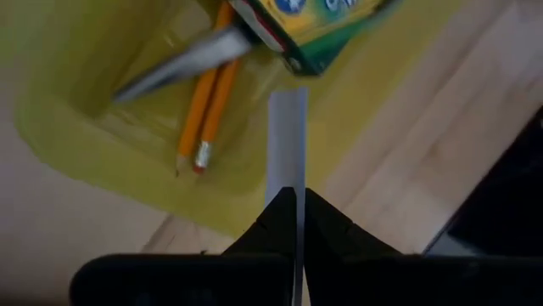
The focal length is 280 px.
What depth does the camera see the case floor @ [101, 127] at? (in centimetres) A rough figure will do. 13
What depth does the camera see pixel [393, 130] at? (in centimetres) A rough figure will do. 24
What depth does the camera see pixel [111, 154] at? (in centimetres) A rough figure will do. 14
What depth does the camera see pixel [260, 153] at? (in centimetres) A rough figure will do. 18
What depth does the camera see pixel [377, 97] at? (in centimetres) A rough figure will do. 21
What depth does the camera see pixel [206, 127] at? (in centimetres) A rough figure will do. 15
